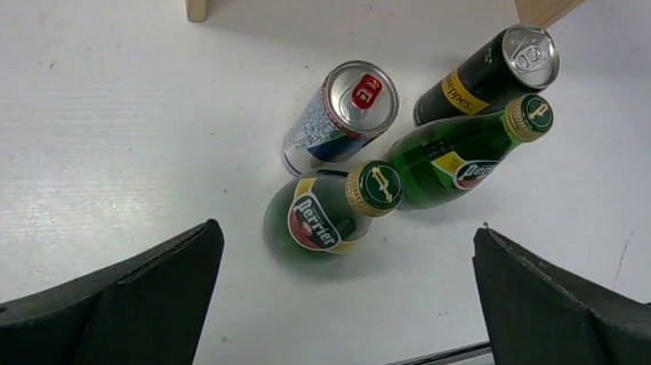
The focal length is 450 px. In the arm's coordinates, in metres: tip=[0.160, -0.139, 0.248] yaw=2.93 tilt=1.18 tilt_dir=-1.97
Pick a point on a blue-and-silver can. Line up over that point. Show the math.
Blue-and-silver can: at (343, 118)
Going straight down, the gripper lands at: (238, 272)
Error right in the picture ~ 0.038 m
Error up in the picture ~ 0.091 m
Picture right, in the arm's axes = (cos(yaw), sin(yaw)) = (cos(2.93), sin(2.93)) = (-0.978, 0.210)
Picture up, in the arm's axes = (-sin(yaw), cos(yaw)) = (-0.210, -0.978)
Move = error right * picture right + error up * picture up = 0.038 * (-0.978, 0.210) + 0.091 * (-0.210, -0.978) = (-0.056, -0.081) m
New position = tip + move = (0.160, -0.139) + (-0.056, -0.081) = (0.104, -0.220) m
Distance to move = sqrt((-0.056)**2 + (-0.081)**2) = 0.098 m
Lined up to begin with (within 0.02 m)? 0.098 >= 0.02, so no
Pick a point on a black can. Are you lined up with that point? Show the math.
Black can: at (491, 78)
Going straight down, the gripper lands at: (238, 272)
Error right in the picture ~ 0.158 m
Error up in the picture ~ 0.144 m
Picture right, in the arm's axes = (cos(yaw), sin(yaw)) = (cos(2.93), sin(2.93)) = (-0.978, 0.210)
Picture up, in the arm's axes = (-sin(yaw), cos(yaw)) = (-0.210, -0.978)
Move = error right * picture right + error up * picture up = 0.158 * (-0.978, 0.210) + 0.144 * (-0.210, -0.978) = (-0.185, -0.108) m
New position = tip + move = (0.160, -0.139) + (-0.185, -0.108) = (-0.025, -0.247) m
Distance to move = sqrt((-0.185)**2 + (-0.108)**2) = 0.214 m
Lined up (within 0.02 m)? 0.214 >= 0.02, so no
